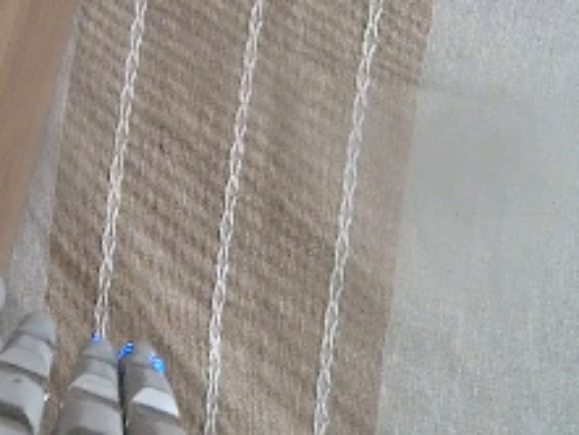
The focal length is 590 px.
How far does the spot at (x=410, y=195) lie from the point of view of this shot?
Maybe 57.2 cm.
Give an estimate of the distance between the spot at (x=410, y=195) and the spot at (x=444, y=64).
That's roughly 11.3 cm.
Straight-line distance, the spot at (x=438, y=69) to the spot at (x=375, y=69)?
It comes to 5.7 cm.
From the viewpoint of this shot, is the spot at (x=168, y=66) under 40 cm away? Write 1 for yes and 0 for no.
0
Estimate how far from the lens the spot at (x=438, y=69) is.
Close to 59.3 cm.
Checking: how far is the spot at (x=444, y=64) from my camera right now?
Depth: 59.5 cm.
